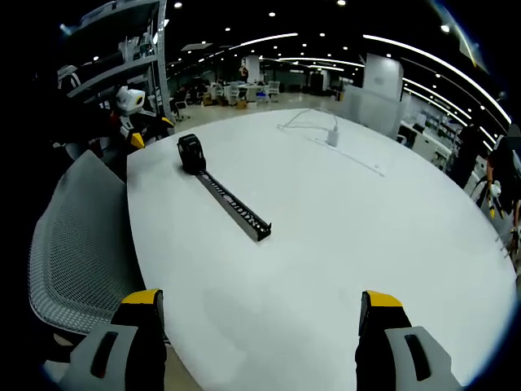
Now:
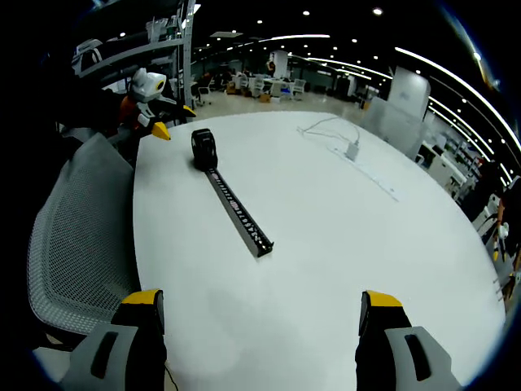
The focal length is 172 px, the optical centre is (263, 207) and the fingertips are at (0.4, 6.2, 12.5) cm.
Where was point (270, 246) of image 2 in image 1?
[268, 229]
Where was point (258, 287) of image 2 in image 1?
[259, 274]
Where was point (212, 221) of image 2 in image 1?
[208, 216]
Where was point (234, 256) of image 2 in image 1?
[232, 245]
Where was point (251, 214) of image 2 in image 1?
[245, 204]
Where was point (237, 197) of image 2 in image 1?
[229, 191]
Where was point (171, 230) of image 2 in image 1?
[169, 229]
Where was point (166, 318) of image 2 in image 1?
[167, 318]
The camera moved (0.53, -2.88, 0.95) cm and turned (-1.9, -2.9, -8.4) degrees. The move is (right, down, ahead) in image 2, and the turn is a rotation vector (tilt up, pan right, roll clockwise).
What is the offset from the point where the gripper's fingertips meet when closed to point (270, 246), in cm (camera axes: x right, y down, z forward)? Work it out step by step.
Same point in image 1: (268, 229)
Lens distortion: small
Corrected for the turn = (268, 229) rotated by (1.9, 2.9, 8.4) degrees = (274, 224)
Disparity in y = 224 - 246 = -22 px
Pixels from centre = 224 - 207 = 17 px
Depth = (focal length * move down - pixels from centre * move ahead) / disparity = (172 * (-2.88) - 17 * 0.95) / (-22) = (-495.36 - 16.15) / (-22) = -511.51 / (-22) = 23.3 cm
Right of the camera ~ 1.0 cm
Down from the camera ~ 5.4 cm
From the fingertips = (right, down, depth) - fingertips = (1.0, 5.4, 23.3) - (0.4, 6.2, 12.5) = (0.6, -0.8, 10.8) cm
Between the fingers? no
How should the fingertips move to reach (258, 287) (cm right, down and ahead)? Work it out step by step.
Same point in image 1: (259, 274)
Lens distortion: too large to triangulate
Estimated depth ~ 19.4 cm
Right of the camera ~ -0.6 cm
Down from the camera ~ 9.8 cm
From the fingertips = (right, down, depth) - fingertips = (-0.6, 9.8, 19.4) - (0.4, 6.2, 12.5) = (-1.0, 3.6, 6.9) cm
Between the fingers? no
